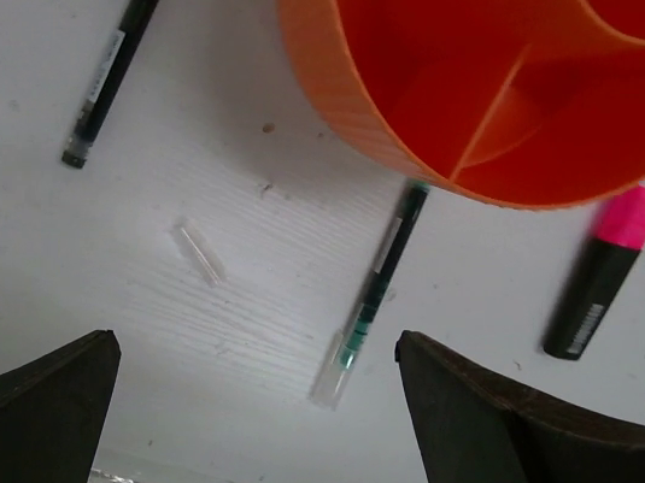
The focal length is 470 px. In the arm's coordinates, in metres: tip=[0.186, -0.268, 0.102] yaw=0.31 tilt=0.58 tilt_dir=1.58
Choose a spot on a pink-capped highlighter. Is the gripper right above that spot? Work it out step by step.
Pink-capped highlighter: at (622, 231)
Going straight down, the gripper lands at: (229, 258)
Offset right in the picture ≈ 0.209 m
Offset up in the picture ≈ 0.007 m
Picture right, in the arm's axes = (cos(yaw), sin(yaw)) = (cos(0.31), sin(0.31)) = (0.952, 0.305)
Picture up, in the arm's axes = (-sin(yaw), cos(yaw)) = (-0.305, 0.952)
Move = offset right · picture right + offset up · picture up = 0.209 · (0.952, 0.305) + 0.007 · (-0.305, 0.952) = (0.197, 0.070) m
Goal = tip + move = (0.186, -0.268) + (0.197, 0.070) = (0.383, -0.198) m
Length of the move = √(0.197² + 0.070²) = 0.209 m
Lined up (within 0.02 m)? 0.209 ≥ 0.02, so no
